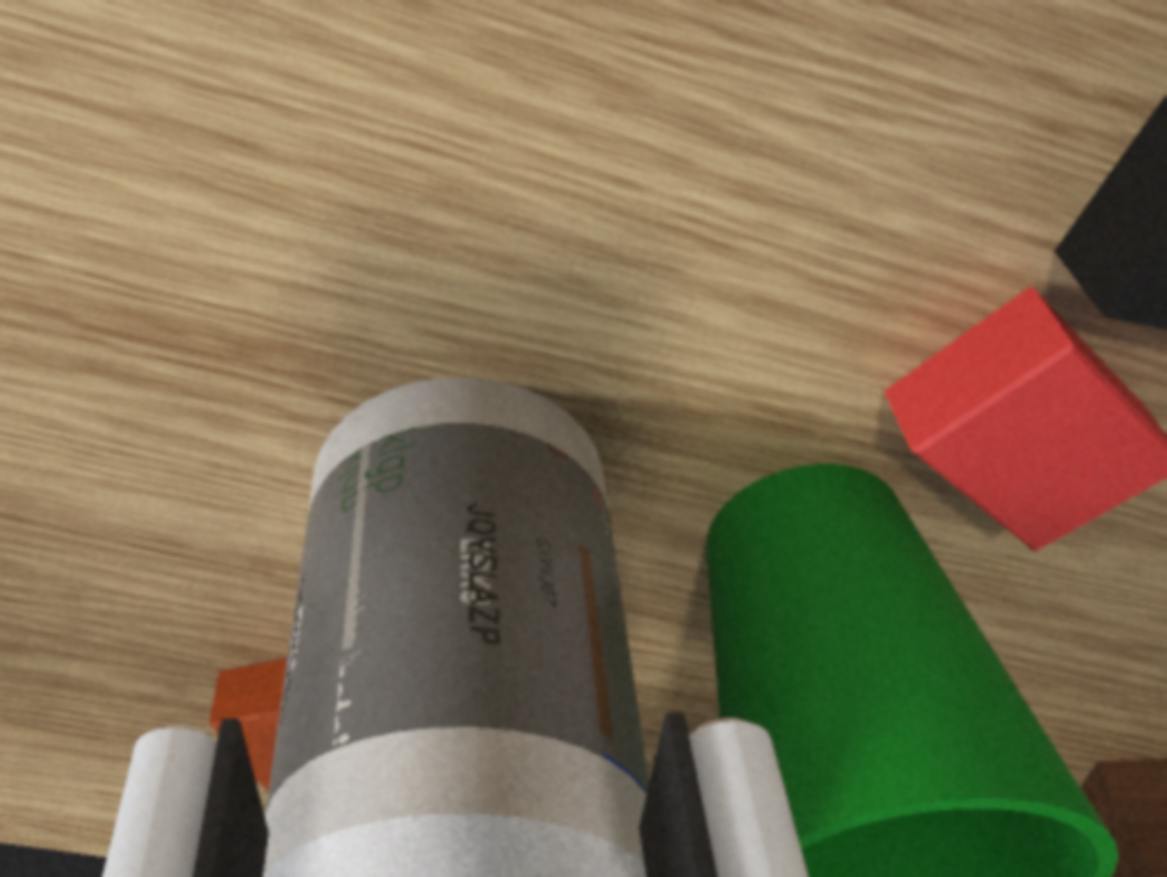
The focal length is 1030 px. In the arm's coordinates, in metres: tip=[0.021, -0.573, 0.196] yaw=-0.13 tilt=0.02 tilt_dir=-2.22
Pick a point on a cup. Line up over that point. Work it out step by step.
Cup: at (890, 725)
Where the gripper would land: (453, 223)
Offset right in the image ≈ 0.075 m
Offset up in the image ≈ -0.054 m
Image right, in the arm's axes = (cos(yaw), sin(yaw)) = (cos(-0.13), sin(-0.13)) = (0.992, -0.130)
Image up, in the arm's axes = (-sin(yaw), cos(yaw)) = (0.130, 0.992)
Move = offset right · image right + offset up · image up = 0.075 · (0.992, -0.130) + (-0.054) · (0.130, 0.992) = (0.067, -0.063) m
Goal = tip + move = (0.021, -0.573) + (0.067, -0.063) = (0.088, -0.636) m
Length of the move = √(0.067² + (-0.063)²) = 0.092 m
Lined up before the move (within 0.02 m)? 0.092 ≥ 0.02, so no
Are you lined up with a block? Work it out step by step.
Block: at (1029, 423)
Where the gripper would land: (453, 223)
Offset right in the image ≈ 0.110 m
Offset up in the image ≈ -0.032 m
Image right, in the arm's axes = (cos(yaw), sin(yaw)) = (cos(-0.13), sin(-0.13)) = (0.992, -0.130)
Image up, in the arm's axes = (-sin(yaw), cos(yaw)) = (0.130, 0.992)
Move = offset right · image right + offset up · image up = 0.110 · (0.992, -0.130) + (-0.032) · (0.130, 0.992) = (0.105, -0.046) m
Goal = tip + move = (0.021, -0.573) + (0.105, -0.046) = (0.126, -0.619) m
Length of the move = √(0.105² + (-0.046)²) = 0.115 m
Lined up (within 0.02 m)? 0.115 ≥ 0.02, so no
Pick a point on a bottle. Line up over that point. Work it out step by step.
Bottle: at (459, 741)
Where the gripper would land: (453, 223)
Offset right in the image ≈ 0.001 m
Offset up in the image ≈ -0.035 m
Image right, in the arm's axes = (cos(yaw), sin(yaw)) = (cos(-0.13), sin(-0.13)) = (0.992, -0.130)
Image up, in the arm's axes = (-sin(yaw), cos(yaw)) = (0.130, 0.992)
Move = offset right · image right + offset up · image up = 0.001 · (0.992, -0.130) + (-0.035) · (0.130, 0.992) = (-0.004, -0.035) m
Goal = tip + move = (0.021, -0.573) + (-0.004, -0.035) = (0.017, -0.608) m
Length of the move = √((-0.004)² + (-0.035)²) = 0.035 m
Lined up before the move (within 0.02 m)? 0.035 ≥ 0.02, so no
